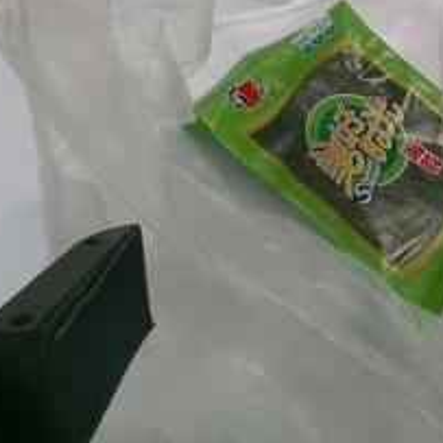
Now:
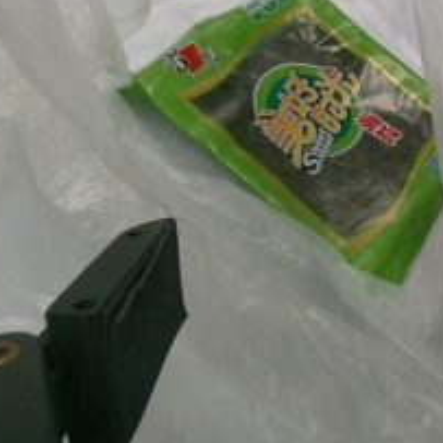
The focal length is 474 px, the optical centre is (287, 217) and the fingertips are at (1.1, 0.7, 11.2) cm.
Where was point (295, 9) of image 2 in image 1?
[341, 41]
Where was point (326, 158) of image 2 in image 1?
[375, 188]
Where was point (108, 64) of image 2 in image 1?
[178, 109]
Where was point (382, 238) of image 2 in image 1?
[431, 266]
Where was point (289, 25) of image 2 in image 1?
[334, 56]
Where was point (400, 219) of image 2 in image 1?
out of view
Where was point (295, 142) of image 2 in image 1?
[346, 173]
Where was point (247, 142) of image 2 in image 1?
[303, 174]
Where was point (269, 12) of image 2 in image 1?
[317, 45]
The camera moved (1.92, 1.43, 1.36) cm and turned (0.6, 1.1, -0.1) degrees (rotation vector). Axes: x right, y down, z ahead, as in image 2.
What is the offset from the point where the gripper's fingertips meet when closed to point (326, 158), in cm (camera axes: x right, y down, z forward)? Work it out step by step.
Same point in image 1: (375, 188)
Lens distortion: small
Corrected for the turn = (375, 188) rotated by (-0.6, -1.1, 0.1) degrees = (366, 193)
Disparity in x = 366 − 326 = 40 px
Pixels from centre = 366 − 287 = 79 px
Depth = (focal length × move right − pixels from centre × move ahead) ÷ disparity = (474 × 1.92 − 79 × 1.36) ÷ 40 = (910.08 − 107.44) ÷ 40 = 802.64 ÷ 40 = 20.1 cm
Right of the camera = (x − centre x) × depth ÷ focal length = (326 − 287) × 20.1 ÷ 474 = 1.7 cm
Down from the camera = (y − centre y) × depth ÷ focal length = (158 − 217) × 20.1 ÷ 474 = -2.5 cm
Offset = (right, down, depth) − fingertips = (1.7, -2.5, 20.1) − (1.1, 0.7, 11.2) = (0.6, -3.2, 8.9) cm
Between the fingers? no
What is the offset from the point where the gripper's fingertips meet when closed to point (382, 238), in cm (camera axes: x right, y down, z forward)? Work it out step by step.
Same point in image 1: (431, 266)
Lens distortion: small
Corrected for the turn = (431, 266) rotated by (-0.6, -1.1, 0.1) degrees = (421, 271)
Disparity in x = 421 − 382 = 39 px
Pixels from centre = 421 − 287 = 134 px
Depth = (focal length × move right − pixels from centre × move ahead) ÷ disparity = (474 × 1.92 − 134 × 1.36) ÷ 39 = (910.08 − 182.24) ÷ 39 = 727.84 ÷ 39 = 18.7 cm
Right of the camera = (x − centre x) × depth ÷ focal length = (382 − 287) × 18.7 ÷ 474 = 3.7 cm
Down from the camera = (y − centre y) × depth ÷ focal length = (238 − 217) × 18.7 ÷ 474 = 0.8 cm
Offset = (right, down, depth) − fingertips = (3.7, 0.8, 18.7) − (1.1, 0.7, 11.2) = (2.6, 0.1, 7.5) cm
Between the fingers? no
